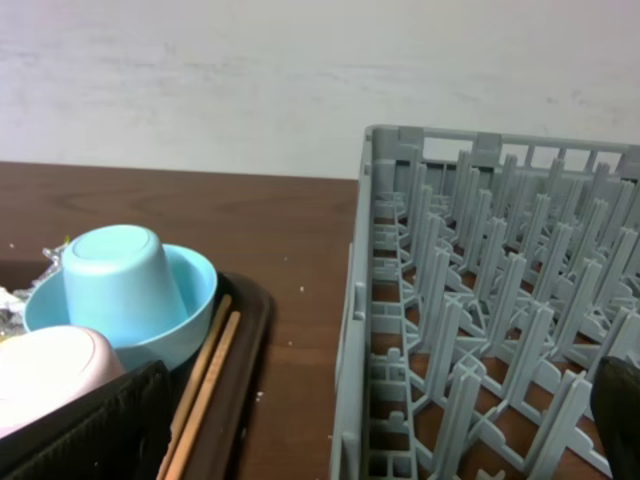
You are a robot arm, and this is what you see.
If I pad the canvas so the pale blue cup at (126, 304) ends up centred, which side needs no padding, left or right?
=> right
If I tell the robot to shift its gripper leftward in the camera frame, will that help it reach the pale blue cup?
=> yes
